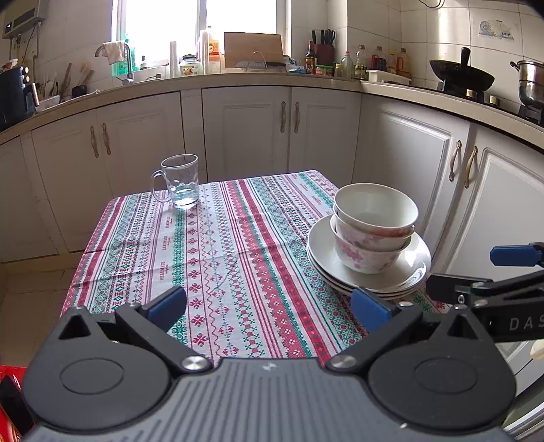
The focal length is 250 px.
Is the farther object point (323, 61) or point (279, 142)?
point (323, 61)

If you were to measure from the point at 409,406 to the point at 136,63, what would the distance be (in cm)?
173.2

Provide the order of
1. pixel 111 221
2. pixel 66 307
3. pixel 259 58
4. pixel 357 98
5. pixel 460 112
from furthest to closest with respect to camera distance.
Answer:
pixel 259 58, pixel 357 98, pixel 460 112, pixel 111 221, pixel 66 307

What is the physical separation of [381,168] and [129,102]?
1.144 metres

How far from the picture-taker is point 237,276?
35.4 cm

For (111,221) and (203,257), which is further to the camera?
(111,221)

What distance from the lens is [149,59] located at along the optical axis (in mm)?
1149

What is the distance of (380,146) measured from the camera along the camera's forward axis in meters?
1.041

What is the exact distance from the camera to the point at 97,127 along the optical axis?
82.8 cm

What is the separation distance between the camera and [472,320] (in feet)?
0.212

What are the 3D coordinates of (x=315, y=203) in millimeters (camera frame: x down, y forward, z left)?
(-55, 537, -100)

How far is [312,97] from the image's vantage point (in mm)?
1030

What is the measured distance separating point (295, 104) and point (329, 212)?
0.745 metres

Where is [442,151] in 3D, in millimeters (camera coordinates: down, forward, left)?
(-271, 700, -607)

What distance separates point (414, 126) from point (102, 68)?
1658 millimetres

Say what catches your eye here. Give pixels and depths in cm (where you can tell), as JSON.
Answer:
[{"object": "wok", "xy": [461, 77], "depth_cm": 64.0}, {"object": "glass mug", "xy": [180, 182]}, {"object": "patterned tablecloth", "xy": [221, 245], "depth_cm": 41.6}]

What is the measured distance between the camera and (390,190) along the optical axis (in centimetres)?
32.3

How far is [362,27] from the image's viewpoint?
1.068 metres
